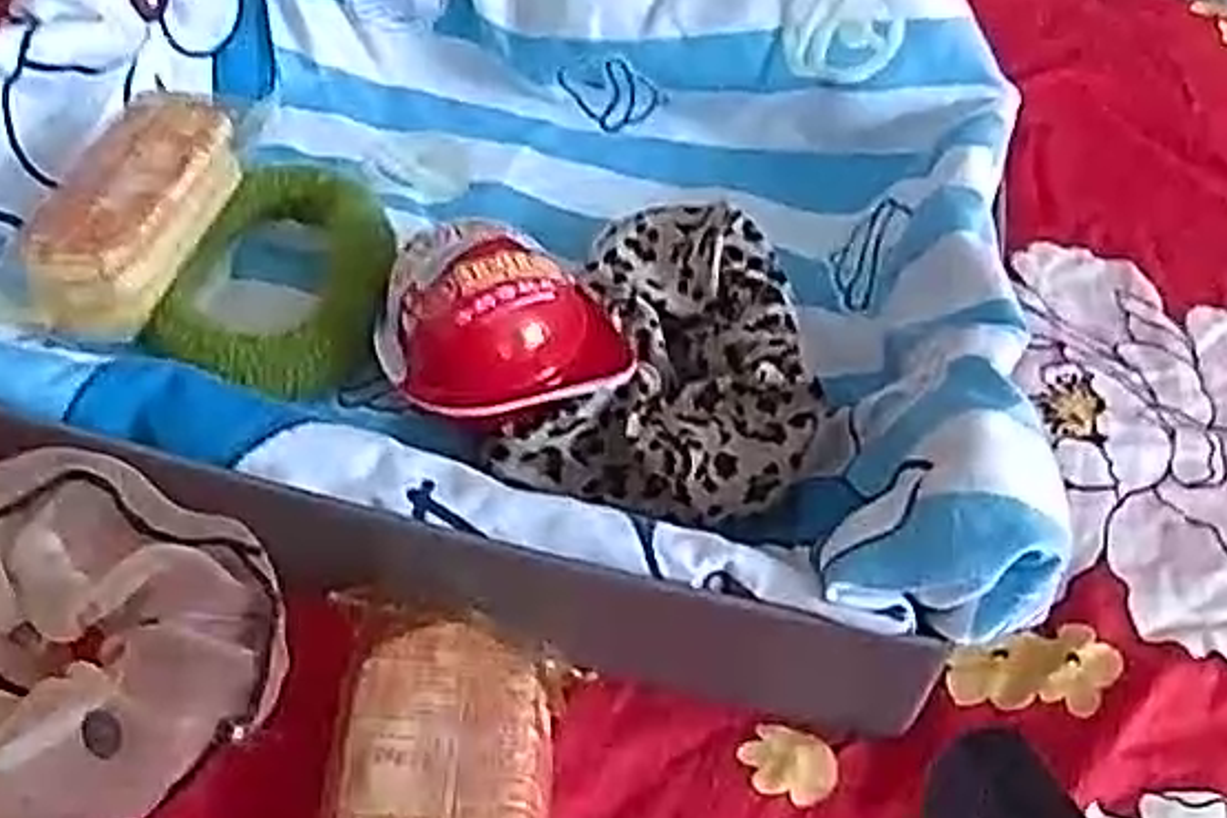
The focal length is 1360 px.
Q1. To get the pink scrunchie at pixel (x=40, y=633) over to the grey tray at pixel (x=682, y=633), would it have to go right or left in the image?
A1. Right.

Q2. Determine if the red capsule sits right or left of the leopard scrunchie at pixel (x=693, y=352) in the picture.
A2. Left.

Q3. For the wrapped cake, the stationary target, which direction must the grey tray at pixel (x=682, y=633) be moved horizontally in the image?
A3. Left.

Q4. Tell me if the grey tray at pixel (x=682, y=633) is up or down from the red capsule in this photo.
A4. Down.

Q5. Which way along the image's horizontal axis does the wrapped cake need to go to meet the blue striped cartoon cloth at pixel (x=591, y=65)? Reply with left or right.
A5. Right.

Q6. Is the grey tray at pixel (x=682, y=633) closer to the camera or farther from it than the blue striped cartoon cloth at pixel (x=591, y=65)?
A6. Closer.

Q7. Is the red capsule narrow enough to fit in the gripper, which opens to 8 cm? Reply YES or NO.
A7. YES.

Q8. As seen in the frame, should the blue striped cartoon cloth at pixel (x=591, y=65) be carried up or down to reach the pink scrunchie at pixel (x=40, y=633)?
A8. Down.

